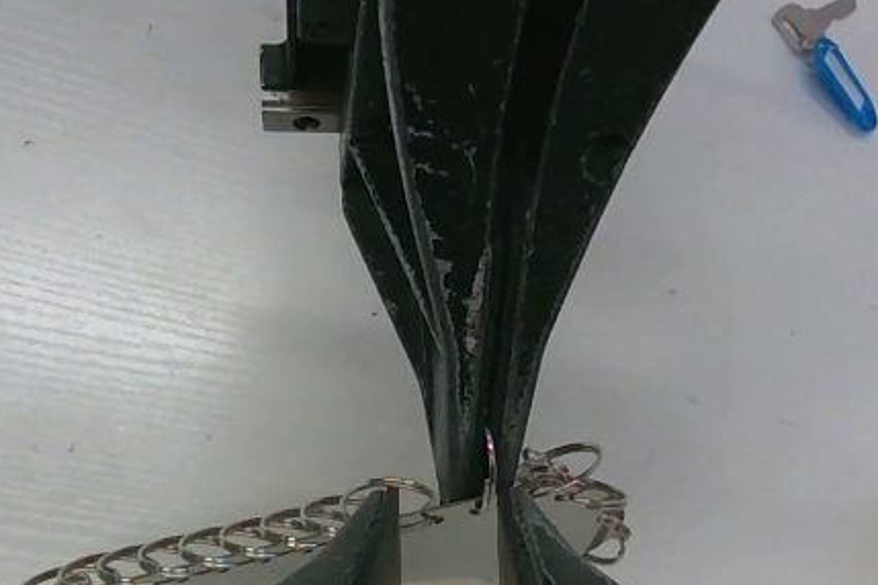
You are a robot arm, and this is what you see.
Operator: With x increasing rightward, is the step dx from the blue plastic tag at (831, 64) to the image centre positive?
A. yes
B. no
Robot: B
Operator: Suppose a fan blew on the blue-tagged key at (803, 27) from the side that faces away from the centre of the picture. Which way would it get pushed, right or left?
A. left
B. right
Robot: A
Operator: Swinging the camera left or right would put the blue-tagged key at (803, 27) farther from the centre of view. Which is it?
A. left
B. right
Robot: A
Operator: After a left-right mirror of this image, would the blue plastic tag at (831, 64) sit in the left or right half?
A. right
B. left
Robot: B
